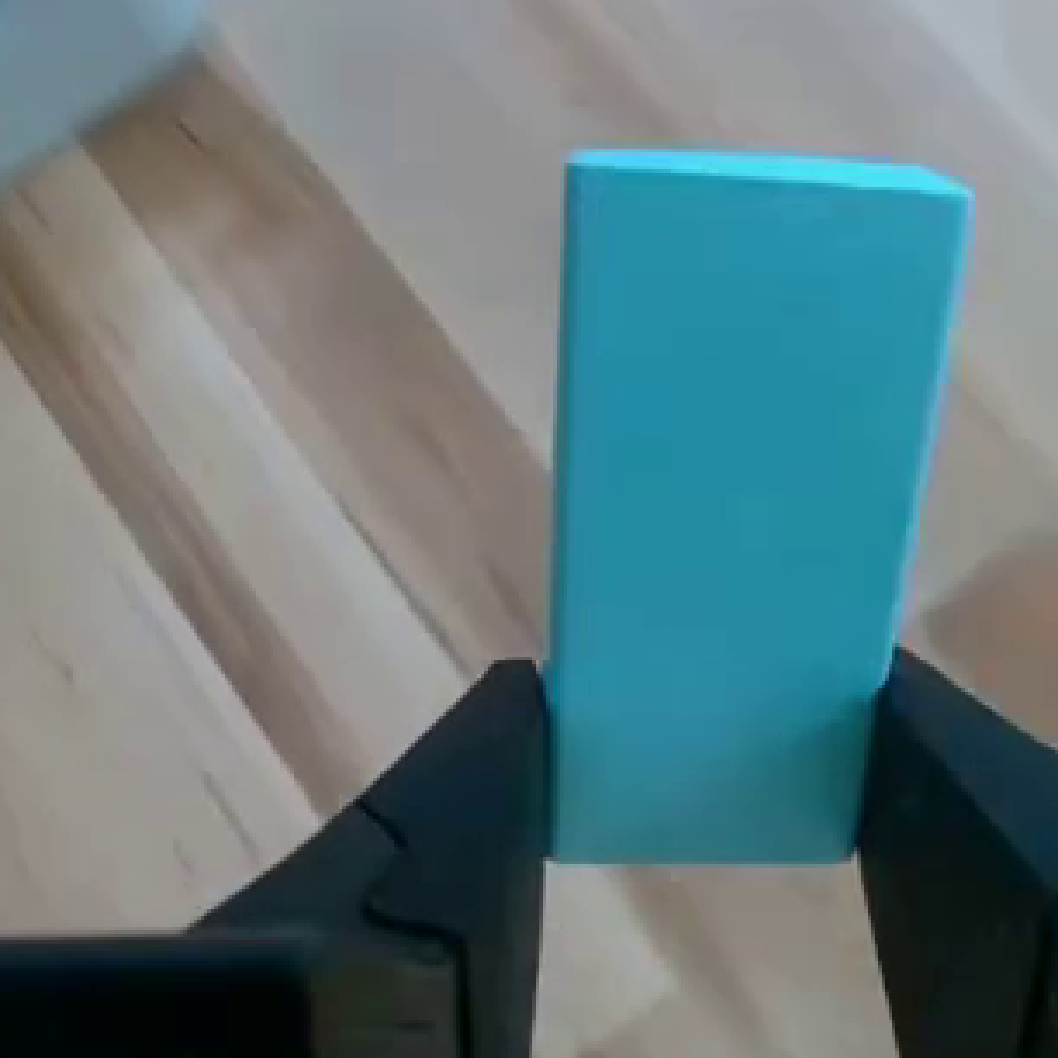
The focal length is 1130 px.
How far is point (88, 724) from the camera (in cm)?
26.2
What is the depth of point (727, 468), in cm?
8.7
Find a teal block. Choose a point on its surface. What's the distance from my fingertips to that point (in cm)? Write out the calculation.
Where the fingertips would meet: at (690, 699), depth ≈ 10.9 cm
Teal block: at (762, 267), depth ≈ 8.1 cm
Forward = object depth - fingertip depth = 8.1 - 10.9 = -2.8 cm
Right of the fingertips ≈ 0.2 cm
Down from the fingertips ≈ -3.6 cm
Distance = sqrt(forward^2 + right^2 + down^2) = sqrt((-2.8)^2 + 0.2^2 + (-3.6)^2) = 4.6 cm
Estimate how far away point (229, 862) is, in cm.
25.4
